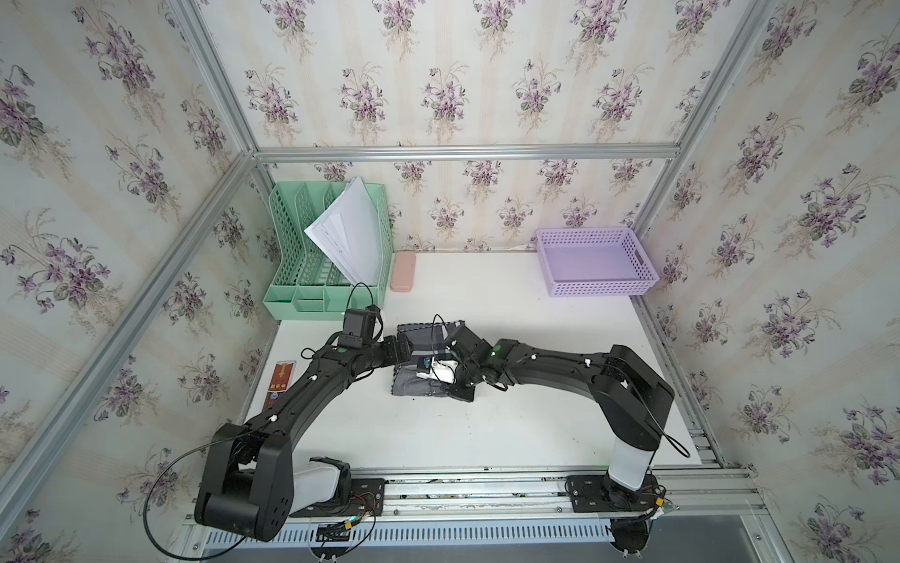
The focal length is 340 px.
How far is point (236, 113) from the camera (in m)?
0.86
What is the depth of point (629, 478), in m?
0.62
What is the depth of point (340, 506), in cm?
67.0
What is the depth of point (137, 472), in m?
0.63
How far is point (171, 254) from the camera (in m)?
0.68
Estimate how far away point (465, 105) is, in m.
0.90
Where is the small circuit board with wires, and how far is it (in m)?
(331, 529), 0.721 m
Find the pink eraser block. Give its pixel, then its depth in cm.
(403, 269), 119.1 cm
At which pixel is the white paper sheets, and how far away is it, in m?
(348, 231), 0.966 m
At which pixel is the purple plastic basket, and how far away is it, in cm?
(607, 260), 119.8 cm
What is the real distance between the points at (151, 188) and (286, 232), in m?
0.44
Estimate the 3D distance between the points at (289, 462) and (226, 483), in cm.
7.8
